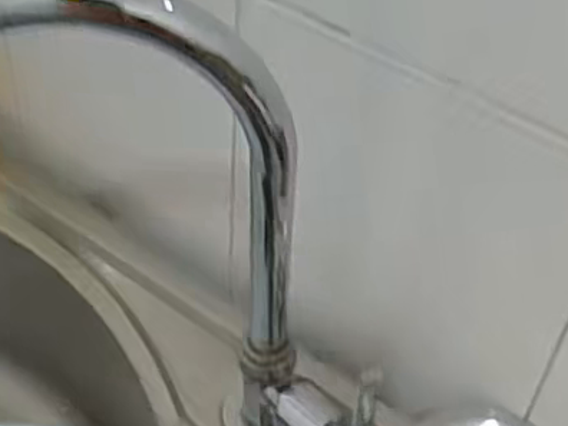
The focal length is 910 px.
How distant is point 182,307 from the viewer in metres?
0.525

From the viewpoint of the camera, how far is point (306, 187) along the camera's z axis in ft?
1.602

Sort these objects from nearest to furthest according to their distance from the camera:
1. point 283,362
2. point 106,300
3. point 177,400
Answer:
point 283,362 → point 177,400 → point 106,300

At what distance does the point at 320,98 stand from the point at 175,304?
0.491 ft

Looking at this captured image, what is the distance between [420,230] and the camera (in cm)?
47.6

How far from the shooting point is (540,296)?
1.499 feet

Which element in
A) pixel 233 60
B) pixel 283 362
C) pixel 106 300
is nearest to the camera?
pixel 233 60

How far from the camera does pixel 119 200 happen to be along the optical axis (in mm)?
628

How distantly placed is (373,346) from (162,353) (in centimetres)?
11.8

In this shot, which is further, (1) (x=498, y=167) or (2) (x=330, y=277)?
(2) (x=330, y=277)

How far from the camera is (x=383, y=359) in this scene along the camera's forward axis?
0.506 m

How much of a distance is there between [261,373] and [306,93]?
0.472 feet

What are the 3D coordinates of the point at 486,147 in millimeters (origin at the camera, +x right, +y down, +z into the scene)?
(97, -31, 445)

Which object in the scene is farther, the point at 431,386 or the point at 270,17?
the point at 431,386

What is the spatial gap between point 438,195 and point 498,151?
0.127 ft

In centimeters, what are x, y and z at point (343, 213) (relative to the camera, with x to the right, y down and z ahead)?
(3.2, 0.0, 48.8)

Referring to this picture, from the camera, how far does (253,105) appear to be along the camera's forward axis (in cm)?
32.9

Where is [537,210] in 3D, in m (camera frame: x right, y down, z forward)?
(0.121, -0.001, 0.445)

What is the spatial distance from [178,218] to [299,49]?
0.223 m

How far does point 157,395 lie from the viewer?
494 millimetres

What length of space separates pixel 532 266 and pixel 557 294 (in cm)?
1.8

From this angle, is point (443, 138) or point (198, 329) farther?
point (198, 329)

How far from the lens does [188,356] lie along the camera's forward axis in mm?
503
